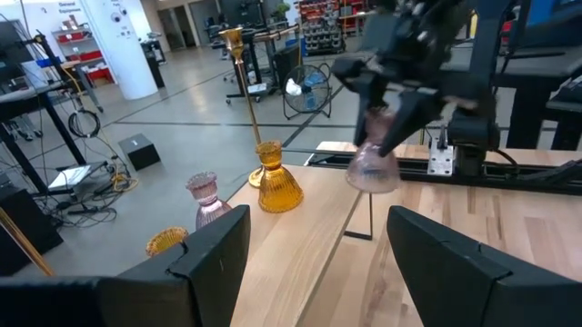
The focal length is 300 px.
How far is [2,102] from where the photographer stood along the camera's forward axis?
7.719 ft

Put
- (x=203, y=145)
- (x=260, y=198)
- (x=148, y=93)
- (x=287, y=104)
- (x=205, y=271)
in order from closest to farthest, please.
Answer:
(x=205, y=271)
(x=260, y=198)
(x=203, y=145)
(x=287, y=104)
(x=148, y=93)

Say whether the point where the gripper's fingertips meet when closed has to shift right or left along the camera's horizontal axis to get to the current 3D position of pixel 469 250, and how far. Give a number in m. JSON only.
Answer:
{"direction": "right", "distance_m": 0.032}

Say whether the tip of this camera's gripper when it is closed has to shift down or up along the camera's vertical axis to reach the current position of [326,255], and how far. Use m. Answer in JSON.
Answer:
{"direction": "down", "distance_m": 0.085}

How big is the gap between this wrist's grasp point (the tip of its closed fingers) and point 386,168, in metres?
0.263

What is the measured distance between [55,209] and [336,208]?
2.948m

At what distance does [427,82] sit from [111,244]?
2.307 meters

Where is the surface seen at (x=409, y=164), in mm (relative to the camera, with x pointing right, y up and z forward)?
(282, 3, 715)

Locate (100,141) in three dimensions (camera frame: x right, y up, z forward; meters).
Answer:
(-2.388, 0.309, 3.610)

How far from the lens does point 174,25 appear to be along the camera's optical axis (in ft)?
18.307

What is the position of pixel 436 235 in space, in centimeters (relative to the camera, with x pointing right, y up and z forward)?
(3.9, -1.9, 7.9)

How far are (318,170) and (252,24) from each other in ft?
14.090

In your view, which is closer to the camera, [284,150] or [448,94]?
[448,94]

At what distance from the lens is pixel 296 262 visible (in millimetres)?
340

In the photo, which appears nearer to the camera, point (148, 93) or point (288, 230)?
point (288, 230)

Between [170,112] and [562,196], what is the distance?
4.774 m

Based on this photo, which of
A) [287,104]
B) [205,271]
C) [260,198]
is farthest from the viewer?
[287,104]

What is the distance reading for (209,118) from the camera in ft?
13.152

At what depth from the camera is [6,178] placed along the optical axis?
81.17 inches

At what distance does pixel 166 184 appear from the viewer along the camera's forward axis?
8.662 feet

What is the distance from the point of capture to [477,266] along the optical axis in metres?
0.063

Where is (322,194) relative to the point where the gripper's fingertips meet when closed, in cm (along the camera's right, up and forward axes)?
(3.3, -2.4, 33.5)

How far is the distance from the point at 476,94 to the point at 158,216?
234.5 centimetres

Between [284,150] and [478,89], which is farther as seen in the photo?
[284,150]

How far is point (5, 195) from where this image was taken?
1865mm

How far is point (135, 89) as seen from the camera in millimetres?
5175

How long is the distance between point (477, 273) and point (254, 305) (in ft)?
0.915
